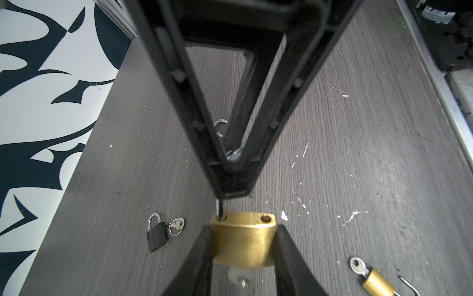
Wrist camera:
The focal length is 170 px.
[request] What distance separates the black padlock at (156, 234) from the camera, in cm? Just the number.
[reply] 25.6
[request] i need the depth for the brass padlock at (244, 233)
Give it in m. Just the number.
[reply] 0.085
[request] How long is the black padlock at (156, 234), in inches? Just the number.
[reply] 2.2
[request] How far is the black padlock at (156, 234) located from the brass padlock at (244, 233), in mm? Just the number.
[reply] 236
